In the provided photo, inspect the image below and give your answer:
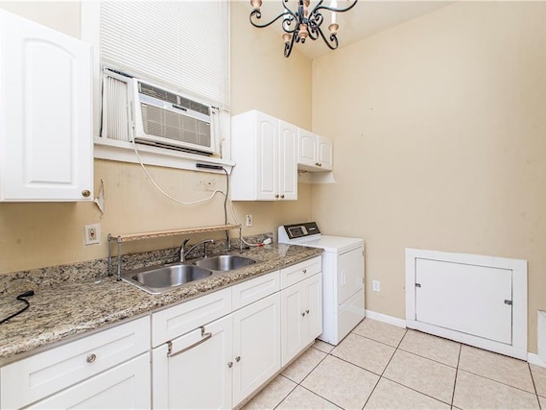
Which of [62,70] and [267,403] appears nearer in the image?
[62,70]

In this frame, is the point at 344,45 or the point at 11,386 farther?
the point at 344,45

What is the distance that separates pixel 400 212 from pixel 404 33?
185 centimetres

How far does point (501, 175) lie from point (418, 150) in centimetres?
70

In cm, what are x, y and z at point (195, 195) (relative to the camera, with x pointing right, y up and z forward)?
(-61, 8, 206)

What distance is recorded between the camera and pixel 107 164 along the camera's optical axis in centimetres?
159

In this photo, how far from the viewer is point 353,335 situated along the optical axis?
2.48 m

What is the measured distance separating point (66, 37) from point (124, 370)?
58.5 inches

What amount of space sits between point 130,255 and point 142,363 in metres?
0.72

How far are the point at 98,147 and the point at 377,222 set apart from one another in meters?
2.55

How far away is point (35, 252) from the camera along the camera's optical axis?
4.46 feet

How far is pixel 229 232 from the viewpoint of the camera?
2.32 metres

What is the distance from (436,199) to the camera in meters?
2.42

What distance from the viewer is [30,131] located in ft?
3.70

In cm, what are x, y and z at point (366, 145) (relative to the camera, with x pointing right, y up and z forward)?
(106, 67, 286)

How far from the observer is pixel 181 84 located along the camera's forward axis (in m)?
1.99

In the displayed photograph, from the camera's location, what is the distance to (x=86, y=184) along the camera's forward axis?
4.20 ft

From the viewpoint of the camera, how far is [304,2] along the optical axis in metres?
1.58

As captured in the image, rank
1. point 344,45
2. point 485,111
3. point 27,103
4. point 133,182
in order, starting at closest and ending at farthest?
point 27,103, point 133,182, point 485,111, point 344,45

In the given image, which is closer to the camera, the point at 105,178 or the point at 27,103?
the point at 27,103

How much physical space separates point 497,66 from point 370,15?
124cm

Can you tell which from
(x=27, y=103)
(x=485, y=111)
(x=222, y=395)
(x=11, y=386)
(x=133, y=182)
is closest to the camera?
(x=11, y=386)

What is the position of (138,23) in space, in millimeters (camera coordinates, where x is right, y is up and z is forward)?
(-892, 1211, 1756)
